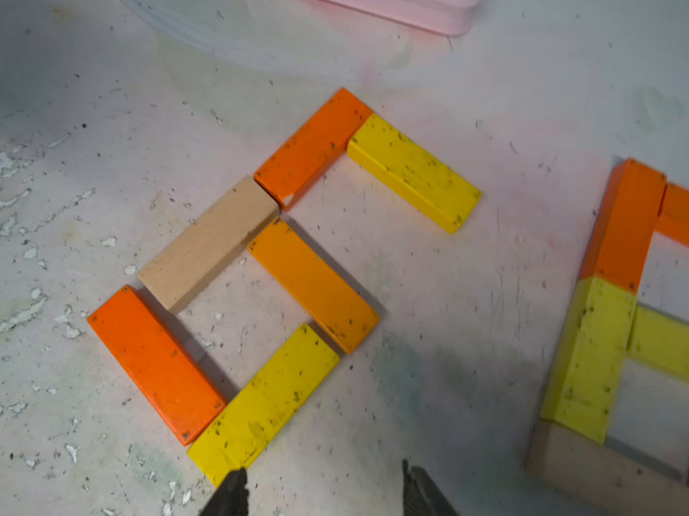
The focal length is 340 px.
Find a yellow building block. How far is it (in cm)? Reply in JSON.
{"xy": [382, 149], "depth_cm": 23.0}
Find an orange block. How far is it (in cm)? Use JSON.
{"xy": [168, 376], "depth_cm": 19.3}
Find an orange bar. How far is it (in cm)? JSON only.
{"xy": [617, 251], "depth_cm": 21.9}
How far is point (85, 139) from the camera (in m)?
0.241
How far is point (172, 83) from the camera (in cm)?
25.5
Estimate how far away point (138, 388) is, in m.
0.204
